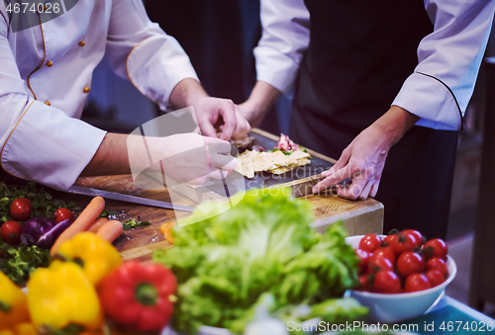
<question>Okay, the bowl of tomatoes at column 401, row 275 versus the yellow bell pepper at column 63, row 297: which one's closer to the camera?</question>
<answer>The yellow bell pepper.</answer>
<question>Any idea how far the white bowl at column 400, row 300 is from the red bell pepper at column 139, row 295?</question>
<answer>30.9 cm.</answer>
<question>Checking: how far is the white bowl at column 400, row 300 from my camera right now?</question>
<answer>69.1 cm.</answer>
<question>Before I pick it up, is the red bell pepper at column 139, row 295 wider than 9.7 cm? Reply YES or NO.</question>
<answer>NO.</answer>
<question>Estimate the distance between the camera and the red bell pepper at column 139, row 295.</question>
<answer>61.1 cm.</answer>
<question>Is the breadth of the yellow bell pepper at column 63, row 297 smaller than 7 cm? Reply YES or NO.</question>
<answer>NO.</answer>
